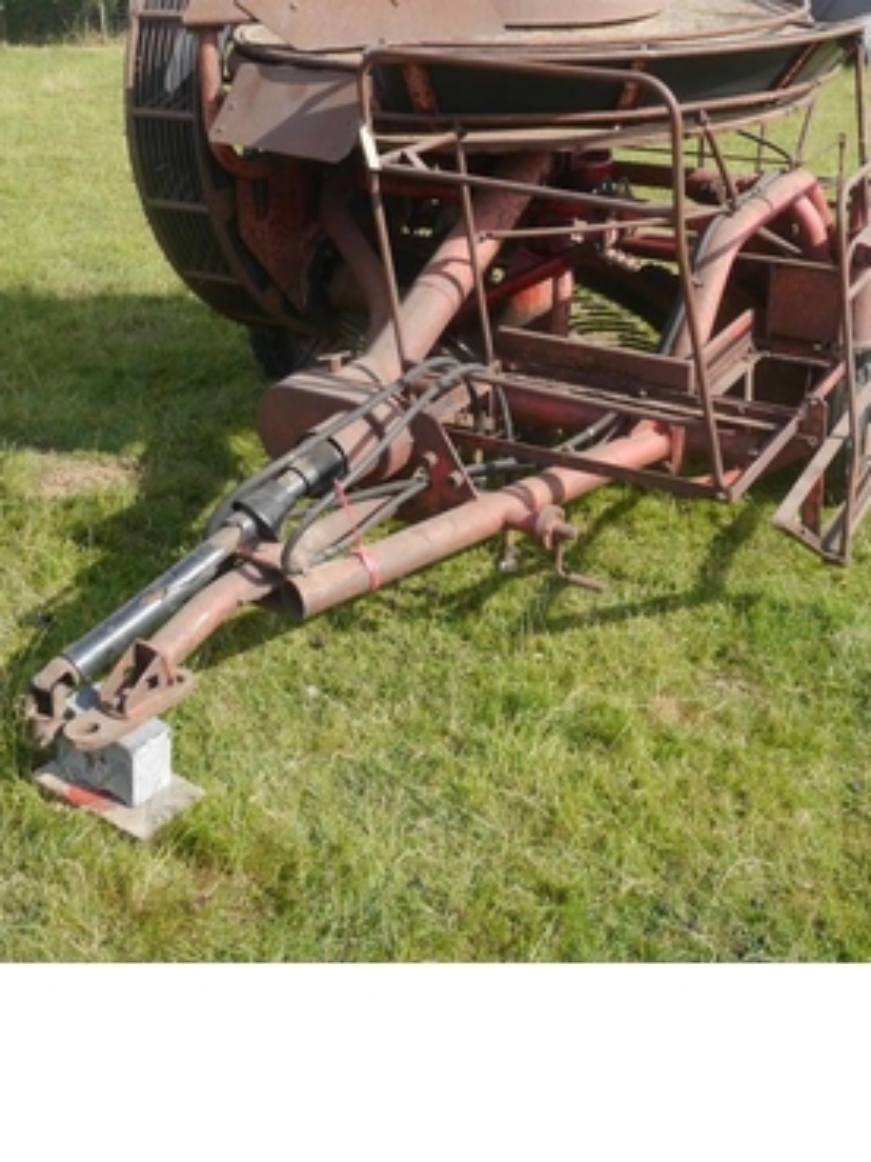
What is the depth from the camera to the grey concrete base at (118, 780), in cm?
325.4
